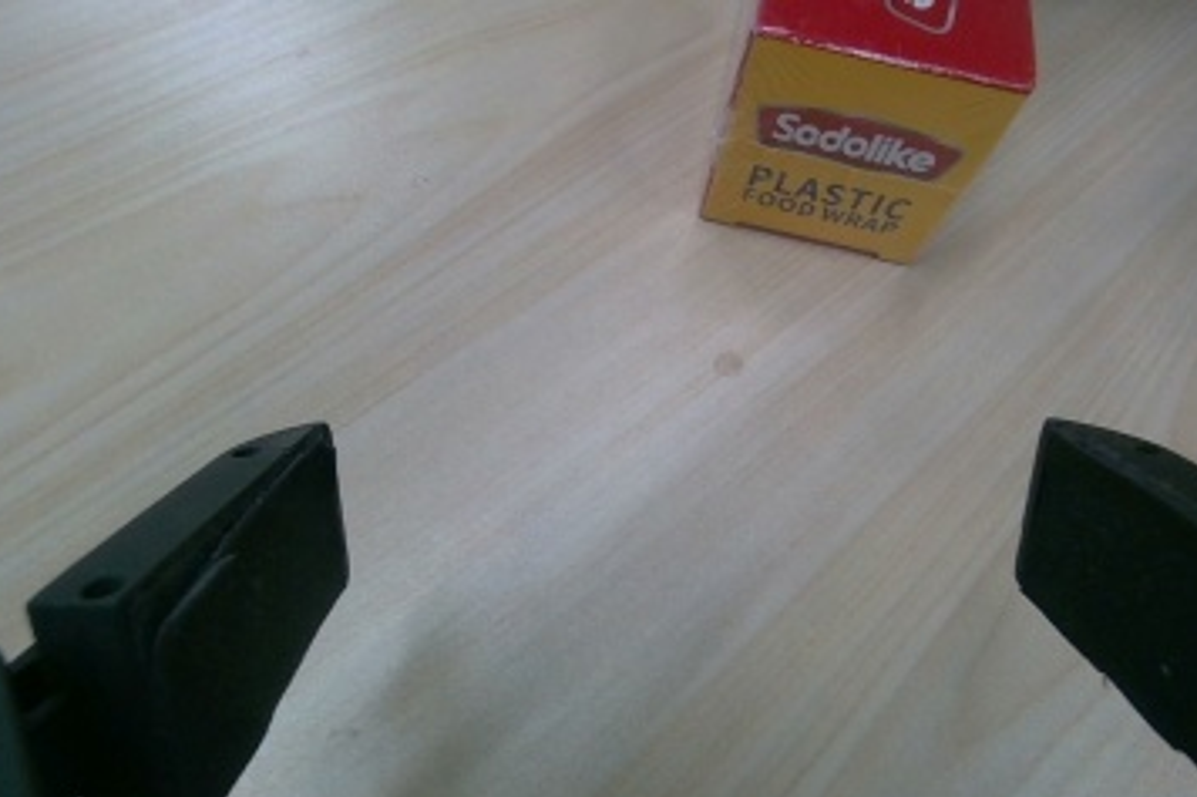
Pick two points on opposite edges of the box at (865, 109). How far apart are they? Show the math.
True size ≈ 5.0 cm
Edges: (737, 81), (997, 139)
Size in the image = √((997 − 737)² + (139 − 81)²) = 266 px
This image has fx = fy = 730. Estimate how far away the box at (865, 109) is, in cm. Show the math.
Distance from the camera = focal length × true size ÷ size in the image = 730 × 5.0 ÷ 266 = 13.7 cm
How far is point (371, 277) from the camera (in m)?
0.16
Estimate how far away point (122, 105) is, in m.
0.18
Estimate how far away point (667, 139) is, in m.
0.19
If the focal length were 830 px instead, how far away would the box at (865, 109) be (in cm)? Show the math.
Distance from the camera = focal length × true size ÷ size in the image = 830 × 5.0 ÷ 266 = 15.6 cm
